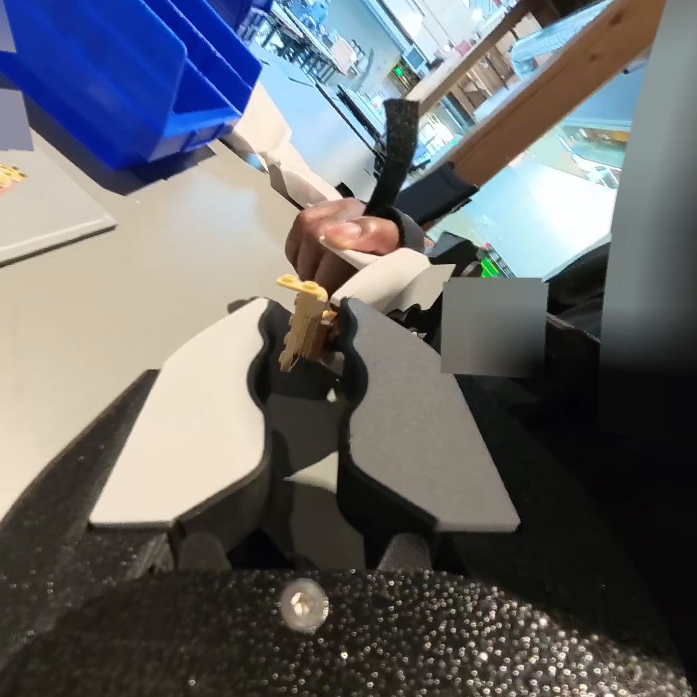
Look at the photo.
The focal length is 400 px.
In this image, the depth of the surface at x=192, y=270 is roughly 28 cm.
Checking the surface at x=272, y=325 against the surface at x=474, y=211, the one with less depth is the surface at x=272, y=325.
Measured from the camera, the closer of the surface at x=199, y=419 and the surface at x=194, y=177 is the surface at x=199, y=419.
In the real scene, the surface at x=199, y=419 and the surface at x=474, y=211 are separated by 525 cm, point to point.
